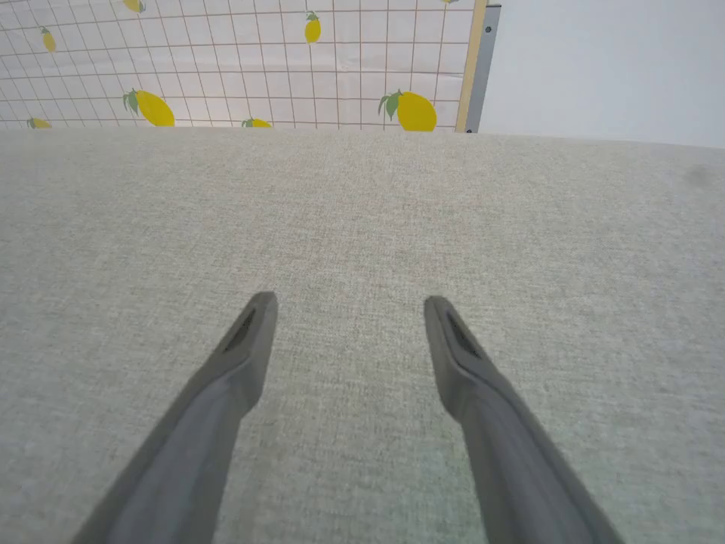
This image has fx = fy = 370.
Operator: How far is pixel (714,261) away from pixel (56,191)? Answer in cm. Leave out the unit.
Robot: 34.9
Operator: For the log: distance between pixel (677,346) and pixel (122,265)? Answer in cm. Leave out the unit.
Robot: 21.9
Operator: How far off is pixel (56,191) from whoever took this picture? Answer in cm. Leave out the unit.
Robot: 21.2
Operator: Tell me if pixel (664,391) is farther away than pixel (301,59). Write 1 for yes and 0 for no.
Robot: 0
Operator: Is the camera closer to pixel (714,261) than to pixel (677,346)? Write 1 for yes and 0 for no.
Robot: 0
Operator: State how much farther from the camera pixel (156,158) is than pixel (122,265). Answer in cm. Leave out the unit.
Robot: 9.0
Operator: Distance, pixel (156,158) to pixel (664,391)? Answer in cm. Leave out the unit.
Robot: 29.4
